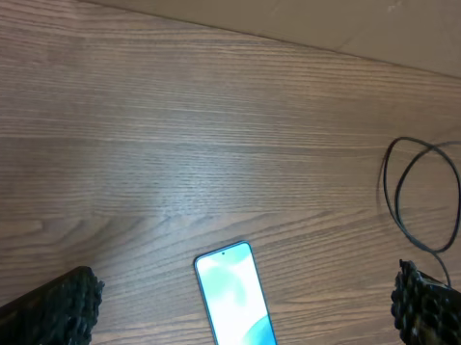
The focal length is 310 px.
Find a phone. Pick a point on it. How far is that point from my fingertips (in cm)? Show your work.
Where the fingertips would meet: pixel (246, 282), depth ~ 9.5 cm
Phone: pixel (226, 269), depth ~ 39.1 cm
Ahead = object depth - fingertip depth = 39.1 - 9.5 = 29.6 cm
Right of the fingertips ~ -2.9 cm
Down from the fingertips ~ 8.8 cm
Distance = sqrt(ahead**2 + right**2 + down**2) = sqrt(29.6**2 + (-2.9)**2 + 8.8**2) = 31.0 cm
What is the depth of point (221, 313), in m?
0.384
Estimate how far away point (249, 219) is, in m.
0.421
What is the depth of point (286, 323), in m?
0.427
